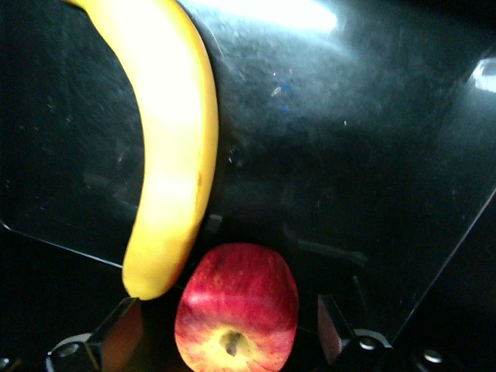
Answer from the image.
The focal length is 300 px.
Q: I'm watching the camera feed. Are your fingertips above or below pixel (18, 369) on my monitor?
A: above
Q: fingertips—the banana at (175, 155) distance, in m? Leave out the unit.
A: 0.085
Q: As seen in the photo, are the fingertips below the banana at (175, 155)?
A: yes
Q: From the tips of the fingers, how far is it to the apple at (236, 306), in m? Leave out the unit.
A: 0.024
